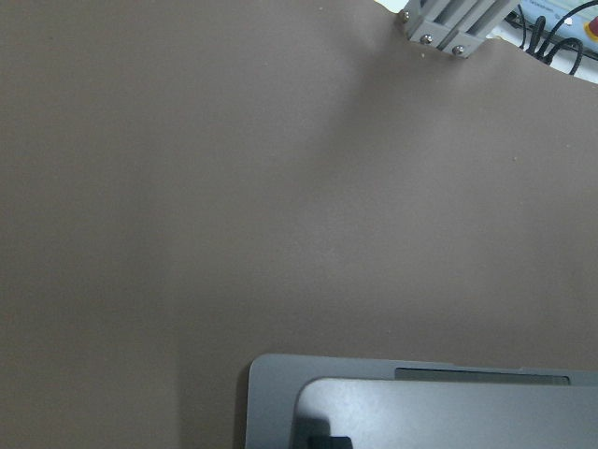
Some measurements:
Which lies at the greater depth: the spot at pixel 270,318 or the spot at pixel 346,124? spot at pixel 346,124
Guess how far the spot at pixel 15,289 is from the lens. In centimetres, please. Just the number. 20.4
Tell me: the spot at pixel 177,164 or the spot at pixel 320,50, which is nearer the camera? spot at pixel 177,164
So how far away from us is the spot at pixel 500,39 in this picture? In centimetres, please. Just the number. 41.0
How long would a straight line from the spot at pixel 320,50 to the spot at pixel 177,164 be? In centimetres, please. Just the number. 14.6
Looking at this photo, what's the depth of the spot at pixel 482,260? In centimetres, please. Just the number. 31.2
How far apart are the spot at pixel 270,318 and the spot at pixel 15,289 in real space, point to point? In centimetres, please. Just the number. 12.5
